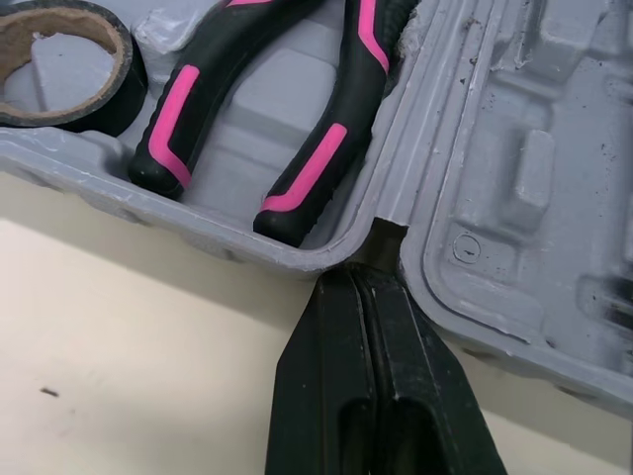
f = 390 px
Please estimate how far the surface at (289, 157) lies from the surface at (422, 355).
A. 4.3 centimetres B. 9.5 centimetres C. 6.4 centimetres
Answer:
C.
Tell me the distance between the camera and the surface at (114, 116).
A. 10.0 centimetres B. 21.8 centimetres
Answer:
A.
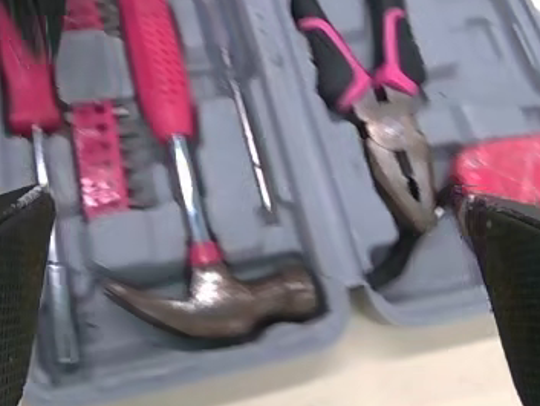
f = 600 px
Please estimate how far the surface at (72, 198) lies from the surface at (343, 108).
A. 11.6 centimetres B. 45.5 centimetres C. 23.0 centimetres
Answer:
A.
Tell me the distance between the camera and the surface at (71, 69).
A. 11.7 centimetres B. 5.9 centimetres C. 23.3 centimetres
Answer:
C.
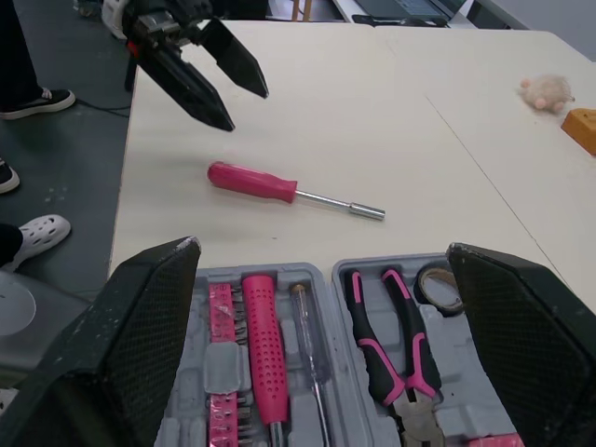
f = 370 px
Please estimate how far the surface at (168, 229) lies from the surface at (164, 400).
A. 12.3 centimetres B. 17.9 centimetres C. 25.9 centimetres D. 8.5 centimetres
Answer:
C.
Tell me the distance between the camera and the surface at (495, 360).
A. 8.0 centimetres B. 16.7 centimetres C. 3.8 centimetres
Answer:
A.
